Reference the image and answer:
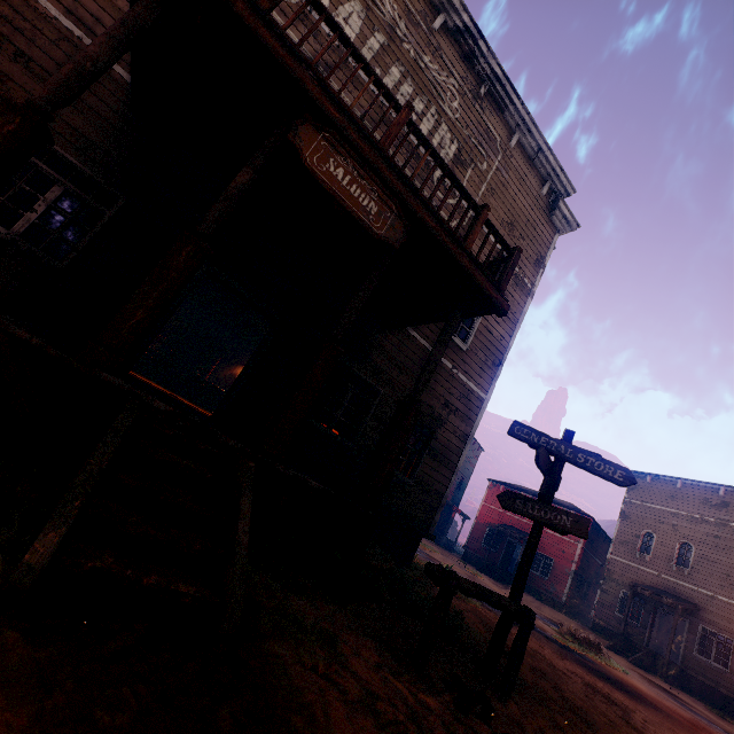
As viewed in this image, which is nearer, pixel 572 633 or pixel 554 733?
pixel 554 733

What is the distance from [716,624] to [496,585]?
10.9 metres

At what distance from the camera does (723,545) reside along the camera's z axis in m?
20.4

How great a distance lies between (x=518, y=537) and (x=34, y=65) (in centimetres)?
3182

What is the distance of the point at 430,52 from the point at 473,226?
22.5ft

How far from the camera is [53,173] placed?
5418mm

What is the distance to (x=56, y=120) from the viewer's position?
547cm

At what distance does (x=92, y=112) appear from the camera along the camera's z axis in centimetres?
570

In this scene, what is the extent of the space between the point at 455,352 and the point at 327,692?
27.4 feet

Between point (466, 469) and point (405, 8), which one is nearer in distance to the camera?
point (405, 8)

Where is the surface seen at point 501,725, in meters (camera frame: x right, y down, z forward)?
(1.20, 3.20, 3.28)

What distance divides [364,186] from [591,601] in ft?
121

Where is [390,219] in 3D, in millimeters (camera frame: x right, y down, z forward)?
(302, -1893, 4715)

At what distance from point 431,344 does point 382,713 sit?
772 cm

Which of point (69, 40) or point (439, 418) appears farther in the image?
point (439, 418)

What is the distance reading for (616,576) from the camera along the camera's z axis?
23.7 meters

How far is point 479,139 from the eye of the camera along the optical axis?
33.9 feet

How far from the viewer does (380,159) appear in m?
4.62

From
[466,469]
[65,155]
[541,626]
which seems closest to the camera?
[65,155]

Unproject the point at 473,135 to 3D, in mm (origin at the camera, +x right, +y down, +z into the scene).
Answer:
(2952, -6430, 10211)

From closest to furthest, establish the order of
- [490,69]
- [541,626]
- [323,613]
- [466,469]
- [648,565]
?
[323,613], [490,69], [541,626], [648,565], [466,469]

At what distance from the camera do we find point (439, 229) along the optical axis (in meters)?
5.16

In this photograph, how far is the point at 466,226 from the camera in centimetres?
1008
